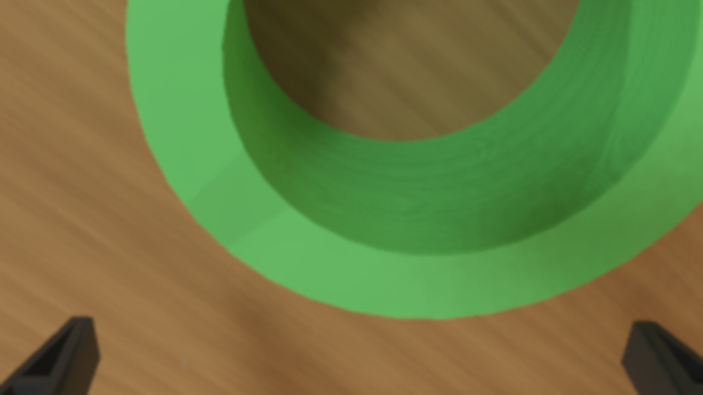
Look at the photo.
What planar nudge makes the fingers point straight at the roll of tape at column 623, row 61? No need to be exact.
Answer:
Right 5 centimetres; up 4 centimetres
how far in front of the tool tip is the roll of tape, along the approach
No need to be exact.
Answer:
3 centimetres
